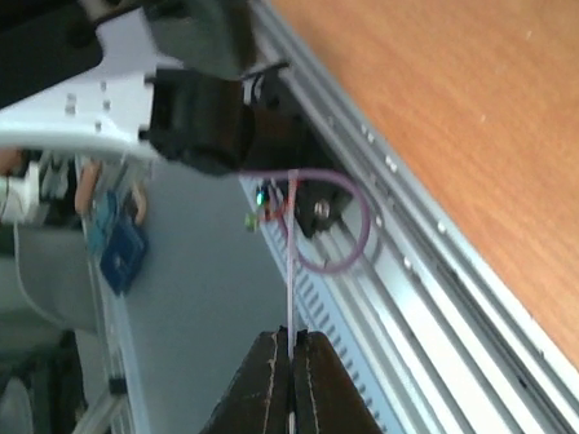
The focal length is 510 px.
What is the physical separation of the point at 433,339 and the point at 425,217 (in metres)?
0.088

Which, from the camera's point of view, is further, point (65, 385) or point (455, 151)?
point (65, 385)

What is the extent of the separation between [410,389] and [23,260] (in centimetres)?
83.0

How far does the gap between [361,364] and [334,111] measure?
0.224 m

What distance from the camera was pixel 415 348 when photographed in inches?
14.57

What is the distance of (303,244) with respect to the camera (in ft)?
1.563

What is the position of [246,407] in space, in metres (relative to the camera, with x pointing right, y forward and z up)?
(-0.006, 0.067, -0.024)

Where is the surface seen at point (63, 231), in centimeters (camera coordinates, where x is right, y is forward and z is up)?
(-46.7, 105.3, -3.0)

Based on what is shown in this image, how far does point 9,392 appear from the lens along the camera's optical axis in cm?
154.1

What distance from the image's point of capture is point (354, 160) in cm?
44.1

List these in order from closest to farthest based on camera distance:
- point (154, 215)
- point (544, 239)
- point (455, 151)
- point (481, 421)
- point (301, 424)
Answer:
1. point (301, 424)
2. point (544, 239)
3. point (481, 421)
4. point (455, 151)
5. point (154, 215)

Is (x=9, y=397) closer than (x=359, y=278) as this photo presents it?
No

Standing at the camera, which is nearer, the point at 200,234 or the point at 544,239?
the point at 544,239

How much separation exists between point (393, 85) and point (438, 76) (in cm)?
4.6

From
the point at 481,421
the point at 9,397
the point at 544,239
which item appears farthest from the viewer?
the point at 9,397

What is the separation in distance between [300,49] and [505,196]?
0.287 meters

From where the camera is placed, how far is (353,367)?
1.355ft

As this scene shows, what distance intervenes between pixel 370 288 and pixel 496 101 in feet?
0.557

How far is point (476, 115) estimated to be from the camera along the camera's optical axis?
1.144 ft

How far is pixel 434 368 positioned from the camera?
358 millimetres

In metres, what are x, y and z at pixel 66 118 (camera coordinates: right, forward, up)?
(-0.179, 0.402, 0.080)

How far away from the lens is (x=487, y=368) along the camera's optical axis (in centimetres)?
32.6

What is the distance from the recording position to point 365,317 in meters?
0.406
